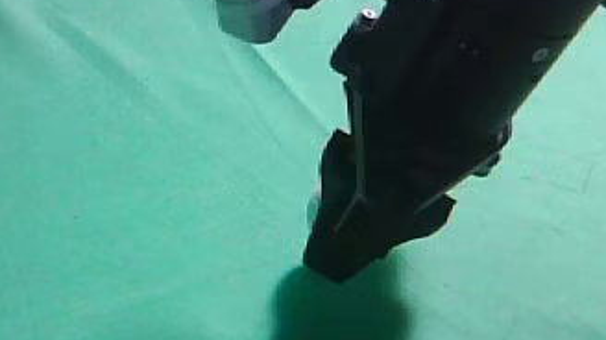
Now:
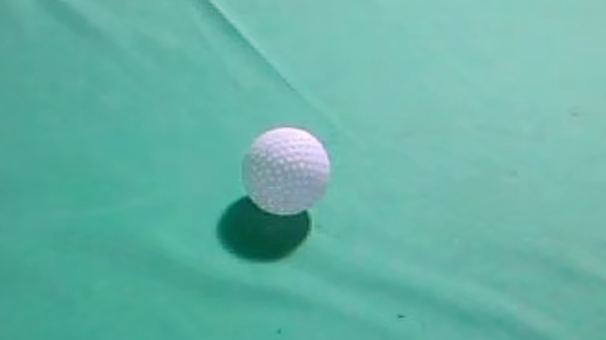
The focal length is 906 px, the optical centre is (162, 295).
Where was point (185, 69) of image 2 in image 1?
[224, 120]
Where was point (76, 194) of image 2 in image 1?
[122, 274]
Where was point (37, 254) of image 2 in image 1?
out of view
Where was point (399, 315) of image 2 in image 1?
out of view
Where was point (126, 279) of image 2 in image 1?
out of view
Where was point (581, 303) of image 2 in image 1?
out of view
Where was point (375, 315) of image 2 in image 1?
out of view
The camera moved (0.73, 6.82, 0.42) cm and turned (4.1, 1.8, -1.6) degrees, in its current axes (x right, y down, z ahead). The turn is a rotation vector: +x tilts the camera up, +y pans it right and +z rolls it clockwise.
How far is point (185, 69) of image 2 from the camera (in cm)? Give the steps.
Same point in image 1: (224, 120)
Lens distortion: small
Without the rotation = (224, 120) rotated by (-4.1, -1.8, 1.6) degrees = (199, 188)
Parallax in y = 188 - 69 = 119 px
Pixels from centre = 188 - 295 = -107 px
Depth = (focal length * move down - pixels from centre * move ahead) / parallax = (906 * 6.82 - (-107) * 0.42) / 119 = (6178.92 - (-44.94)) / 119 = 6223.86 / 119 = 52.3 cm
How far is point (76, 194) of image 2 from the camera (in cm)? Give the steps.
Same point in image 1: (122, 274)
Lens distortion: small
Without the rotation = (122, 274) rotated by (-4.1, -1.8, 1.6) degrees = (93, 337)
Parallax in y = 337 - 194 = 143 px
Pixels from centre = 337 - 295 = 42 px
Depth = (focal length * move down - pixels from centre * move ahead) / parallax = (906 * 6.82 - 42 * 0.42) / 143 = (6178.92 - 17.64) / 143 = 6161.28 / 143 = 43.1 cm
